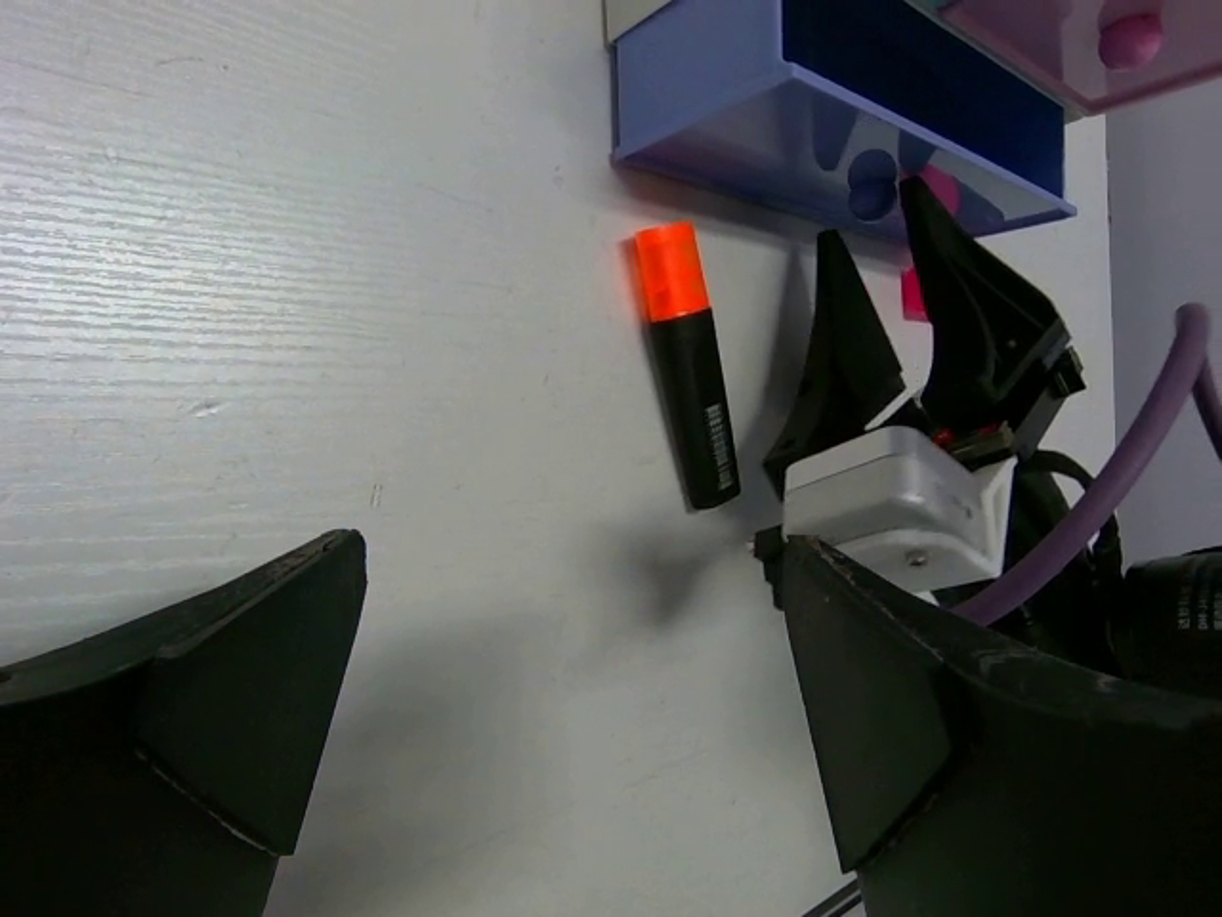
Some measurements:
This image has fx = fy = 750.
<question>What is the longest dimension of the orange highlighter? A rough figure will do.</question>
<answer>10cm.</answer>
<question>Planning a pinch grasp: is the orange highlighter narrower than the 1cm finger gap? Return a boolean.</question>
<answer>False</answer>
